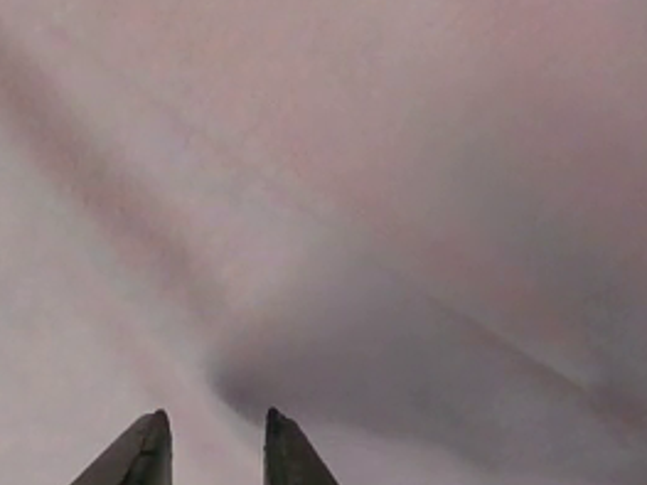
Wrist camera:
true distance the spot at [377, 456] to the spot at [335, 424]: 0.010 m
the spot at [426, 331] / the spot at [638, 459] distance: 0.038 m
foreground pick, the spot at [47, 97] vs the spot at [335, 424]: the spot at [47, 97]
range to the spot at [596, 244]: 0.126 m
